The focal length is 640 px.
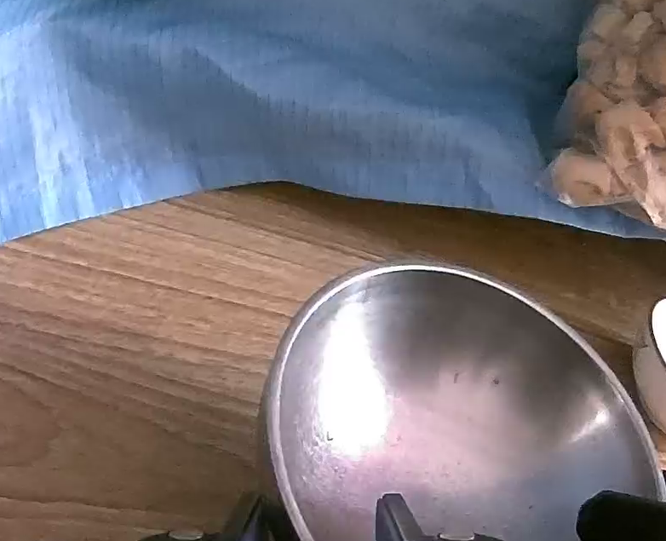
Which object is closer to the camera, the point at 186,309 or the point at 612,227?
the point at 186,309

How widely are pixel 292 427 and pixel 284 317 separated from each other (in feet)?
0.37

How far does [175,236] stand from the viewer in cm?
27.3

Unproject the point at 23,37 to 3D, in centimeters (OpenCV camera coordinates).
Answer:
(-12.8, -10.2, 23.3)

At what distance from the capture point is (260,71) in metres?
0.27

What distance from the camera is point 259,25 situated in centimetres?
28.1

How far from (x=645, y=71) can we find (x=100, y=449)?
264 millimetres

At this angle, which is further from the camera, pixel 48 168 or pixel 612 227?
pixel 612 227

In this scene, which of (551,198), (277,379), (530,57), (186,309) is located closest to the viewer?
(277,379)

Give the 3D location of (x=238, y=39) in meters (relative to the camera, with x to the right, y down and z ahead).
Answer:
(-0.042, -0.105, 0.273)

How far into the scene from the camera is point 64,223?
0.26 meters

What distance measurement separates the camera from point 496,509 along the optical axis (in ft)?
0.57

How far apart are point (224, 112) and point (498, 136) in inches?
4.84

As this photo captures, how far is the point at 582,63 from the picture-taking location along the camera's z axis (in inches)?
10.74

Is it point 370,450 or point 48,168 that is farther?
point 48,168

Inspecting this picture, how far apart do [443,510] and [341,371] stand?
49 millimetres

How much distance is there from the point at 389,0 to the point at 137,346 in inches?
8.15

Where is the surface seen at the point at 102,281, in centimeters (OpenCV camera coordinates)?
(-9.1, 0.3, 24.2)

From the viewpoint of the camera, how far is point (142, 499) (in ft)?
0.61

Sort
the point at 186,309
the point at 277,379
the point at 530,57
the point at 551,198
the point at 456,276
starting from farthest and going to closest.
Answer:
the point at 530,57
the point at 551,198
the point at 186,309
the point at 456,276
the point at 277,379

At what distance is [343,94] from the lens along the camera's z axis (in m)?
0.28

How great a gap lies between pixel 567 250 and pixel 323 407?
0.27 m

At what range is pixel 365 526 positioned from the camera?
0.15 metres
